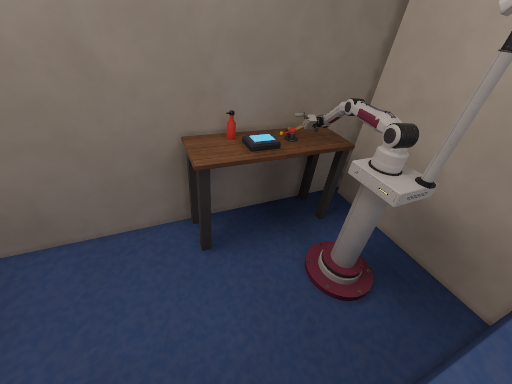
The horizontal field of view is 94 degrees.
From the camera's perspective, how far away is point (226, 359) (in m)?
1.237

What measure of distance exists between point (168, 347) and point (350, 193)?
2006mm

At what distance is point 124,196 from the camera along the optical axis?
1678mm

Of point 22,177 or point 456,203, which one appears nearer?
point 22,177

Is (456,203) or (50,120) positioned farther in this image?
(456,203)

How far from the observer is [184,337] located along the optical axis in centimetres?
130.0

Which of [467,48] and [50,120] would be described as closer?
[50,120]

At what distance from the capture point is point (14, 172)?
132.4 cm

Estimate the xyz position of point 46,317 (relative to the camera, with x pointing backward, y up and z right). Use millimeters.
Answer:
(-1311, -691, -1153)

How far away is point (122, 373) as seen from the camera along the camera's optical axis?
3.767 feet

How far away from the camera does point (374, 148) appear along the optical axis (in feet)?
6.812

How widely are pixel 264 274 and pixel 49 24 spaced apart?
5.750 feet

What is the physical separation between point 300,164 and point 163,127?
1.238m

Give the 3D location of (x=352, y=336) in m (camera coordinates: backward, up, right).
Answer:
(-1.393, -0.844, 0.564)

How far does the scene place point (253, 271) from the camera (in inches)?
66.14

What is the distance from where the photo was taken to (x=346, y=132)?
7.324ft

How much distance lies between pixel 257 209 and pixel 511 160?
5.566 feet

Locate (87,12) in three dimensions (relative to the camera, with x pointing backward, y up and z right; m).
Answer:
(-1.084, 0.817, -0.767)

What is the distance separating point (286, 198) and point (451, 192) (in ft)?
4.231

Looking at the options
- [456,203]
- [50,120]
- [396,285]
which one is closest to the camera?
[50,120]

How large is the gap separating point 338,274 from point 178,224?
4.204ft

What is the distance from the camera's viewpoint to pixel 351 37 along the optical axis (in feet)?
5.564

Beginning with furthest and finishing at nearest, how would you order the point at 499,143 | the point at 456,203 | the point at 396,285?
the point at 396,285 → the point at 456,203 → the point at 499,143
